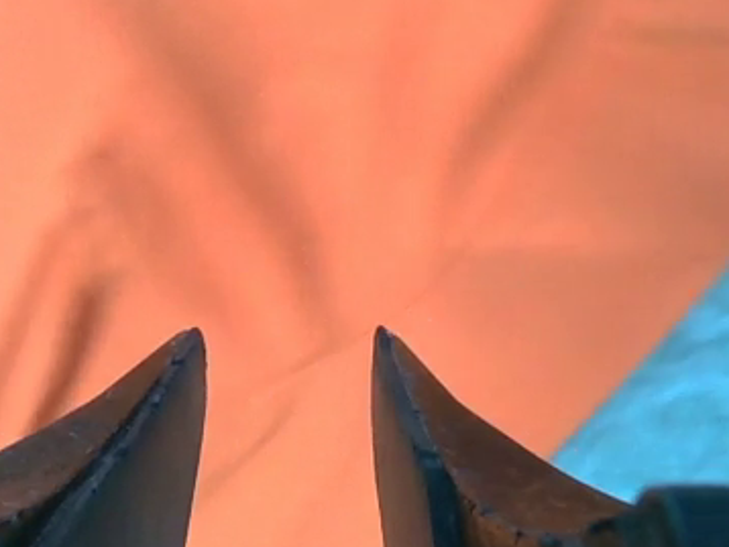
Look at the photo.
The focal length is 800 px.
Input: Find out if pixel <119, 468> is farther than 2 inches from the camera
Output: Yes.
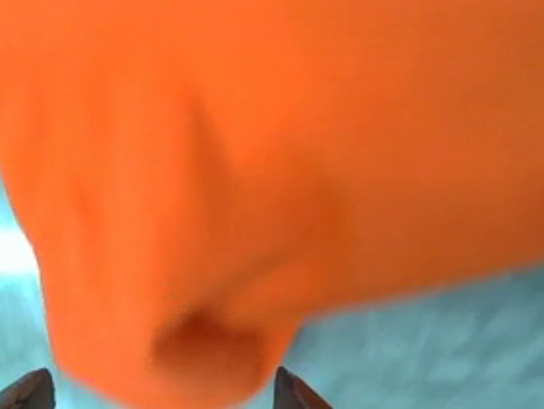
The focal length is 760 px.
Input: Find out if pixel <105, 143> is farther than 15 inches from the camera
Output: No.
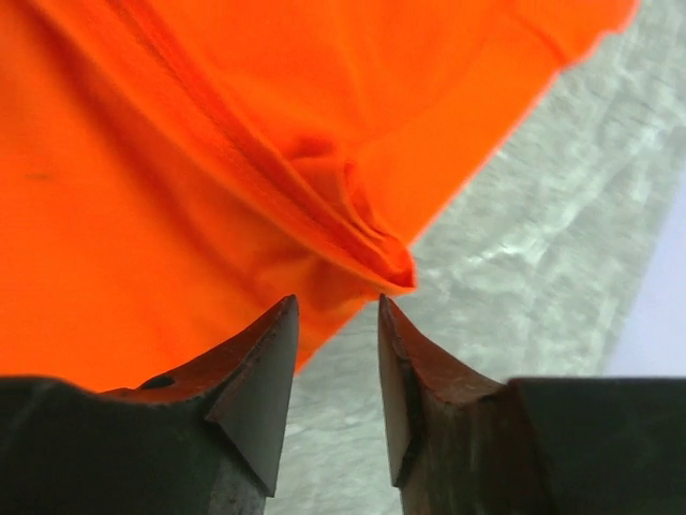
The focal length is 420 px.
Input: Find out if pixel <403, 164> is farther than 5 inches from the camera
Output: Yes.
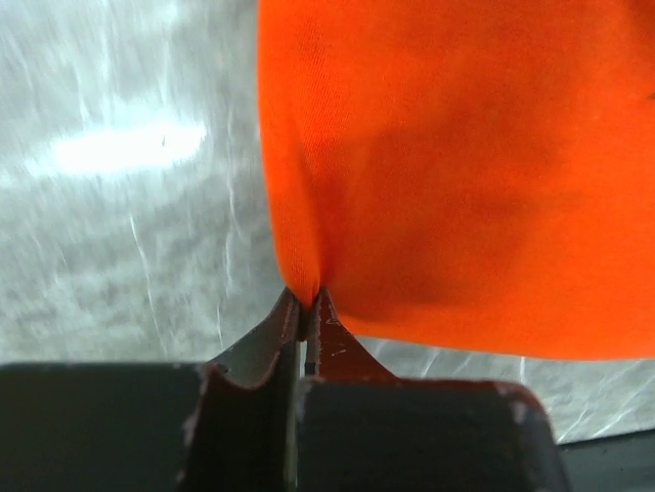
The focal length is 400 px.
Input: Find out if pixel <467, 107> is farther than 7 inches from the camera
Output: No.
